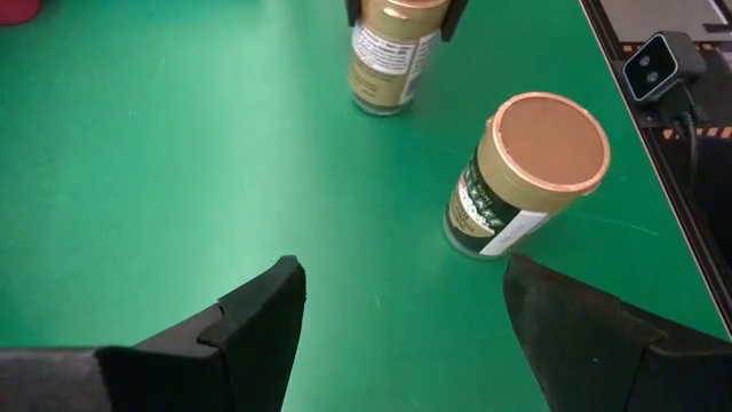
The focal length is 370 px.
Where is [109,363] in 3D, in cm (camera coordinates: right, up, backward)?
(-2.6, -1.5, -3.6)

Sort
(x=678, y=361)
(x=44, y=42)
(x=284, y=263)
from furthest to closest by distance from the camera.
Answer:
(x=44, y=42) → (x=284, y=263) → (x=678, y=361)

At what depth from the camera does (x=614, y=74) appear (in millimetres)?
359

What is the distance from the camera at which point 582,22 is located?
1.269ft

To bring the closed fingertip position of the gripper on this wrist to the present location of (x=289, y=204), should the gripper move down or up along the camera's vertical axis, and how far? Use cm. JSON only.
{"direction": "up", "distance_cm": 2.4}

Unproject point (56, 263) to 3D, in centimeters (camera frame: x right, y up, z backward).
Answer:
(-21.0, -3.6, -24.7)

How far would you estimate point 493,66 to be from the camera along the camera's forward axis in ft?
1.15

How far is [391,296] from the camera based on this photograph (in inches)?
9.97

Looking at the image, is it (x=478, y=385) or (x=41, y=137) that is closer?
(x=478, y=385)

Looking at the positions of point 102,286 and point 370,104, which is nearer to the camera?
point 102,286

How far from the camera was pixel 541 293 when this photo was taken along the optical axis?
0.279 feet

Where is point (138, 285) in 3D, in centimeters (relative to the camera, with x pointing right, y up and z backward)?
(-15.3, -5.0, -24.5)

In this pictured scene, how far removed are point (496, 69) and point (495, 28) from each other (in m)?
0.06

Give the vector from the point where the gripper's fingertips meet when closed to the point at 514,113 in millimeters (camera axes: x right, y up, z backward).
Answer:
(63, 68, -78)

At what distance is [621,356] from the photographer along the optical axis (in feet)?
0.20

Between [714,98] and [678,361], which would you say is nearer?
[678,361]

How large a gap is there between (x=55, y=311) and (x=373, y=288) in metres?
0.20

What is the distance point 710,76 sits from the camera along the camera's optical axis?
1.181 feet

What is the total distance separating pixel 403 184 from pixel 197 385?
0.25 meters

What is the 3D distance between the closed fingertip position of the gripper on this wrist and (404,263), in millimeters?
156

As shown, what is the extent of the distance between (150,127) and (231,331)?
293 mm

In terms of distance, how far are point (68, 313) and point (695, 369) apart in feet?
1.00

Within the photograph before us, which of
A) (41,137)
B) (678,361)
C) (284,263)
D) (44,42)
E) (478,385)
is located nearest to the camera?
(678,361)

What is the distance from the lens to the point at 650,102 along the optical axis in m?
0.33

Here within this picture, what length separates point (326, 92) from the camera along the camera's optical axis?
324 mm

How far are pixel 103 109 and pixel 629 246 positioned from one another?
17.00 inches

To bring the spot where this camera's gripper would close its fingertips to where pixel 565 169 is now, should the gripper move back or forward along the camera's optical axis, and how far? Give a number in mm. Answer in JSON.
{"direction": "forward", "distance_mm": 67}
